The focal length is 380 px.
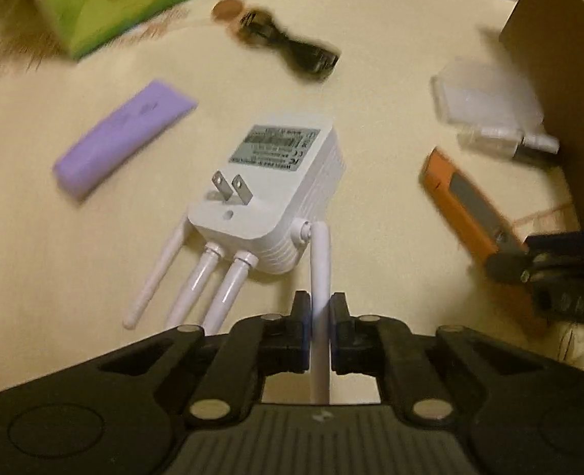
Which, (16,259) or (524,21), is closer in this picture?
(16,259)

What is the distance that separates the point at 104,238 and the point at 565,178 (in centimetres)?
35.5

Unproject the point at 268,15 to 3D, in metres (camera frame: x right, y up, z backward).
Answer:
(-0.023, 0.186, -0.282)

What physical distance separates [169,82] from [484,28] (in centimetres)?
34.3

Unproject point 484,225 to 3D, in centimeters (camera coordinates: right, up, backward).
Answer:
(11.9, 0.6, -21.3)

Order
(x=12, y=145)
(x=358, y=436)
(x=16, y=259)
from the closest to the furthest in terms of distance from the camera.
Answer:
(x=358, y=436) < (x=16, y=259) < (x=12, y=145)

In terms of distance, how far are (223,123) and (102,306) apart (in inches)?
5.73

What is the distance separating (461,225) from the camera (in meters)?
0.223

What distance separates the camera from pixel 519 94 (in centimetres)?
29.8

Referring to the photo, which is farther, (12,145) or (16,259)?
(12,145)

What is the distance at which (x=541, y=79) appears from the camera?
277 millimetres

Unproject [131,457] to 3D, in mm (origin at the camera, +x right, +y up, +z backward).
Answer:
(-26, -35, -49)

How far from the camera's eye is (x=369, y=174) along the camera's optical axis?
0.809 feet

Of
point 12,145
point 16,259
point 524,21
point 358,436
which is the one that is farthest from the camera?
point 524,21

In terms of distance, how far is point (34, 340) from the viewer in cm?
18.4

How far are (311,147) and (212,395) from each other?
0.141m

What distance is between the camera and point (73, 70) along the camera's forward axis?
269mm

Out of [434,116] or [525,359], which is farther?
[434,116]

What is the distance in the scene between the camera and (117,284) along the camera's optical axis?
20.4 centimetres

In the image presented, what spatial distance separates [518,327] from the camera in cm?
20.8

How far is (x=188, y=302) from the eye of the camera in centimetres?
18.7

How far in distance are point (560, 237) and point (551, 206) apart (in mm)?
72

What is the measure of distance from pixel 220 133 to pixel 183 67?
79 mm
